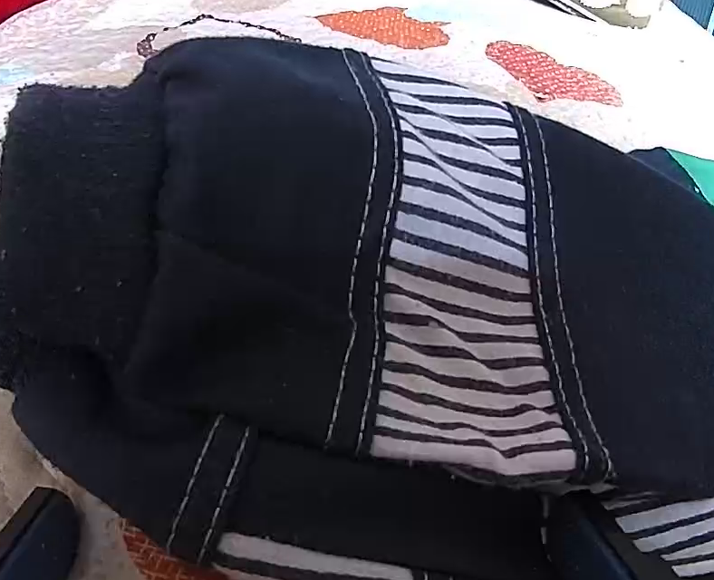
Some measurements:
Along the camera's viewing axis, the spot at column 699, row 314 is 4.4 in out.
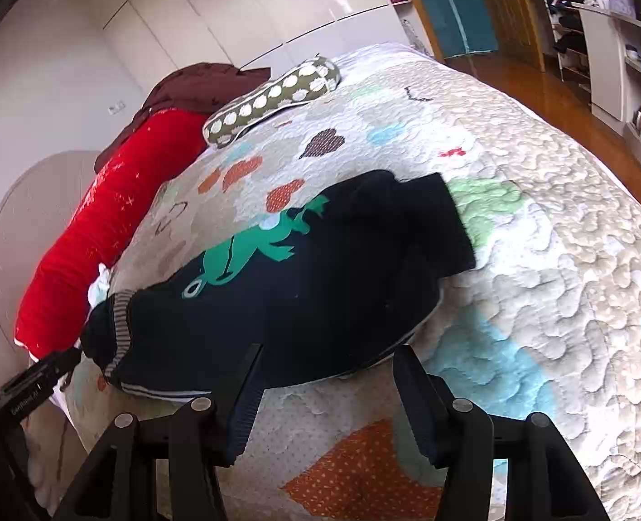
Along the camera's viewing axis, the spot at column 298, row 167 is 14.5 in out.
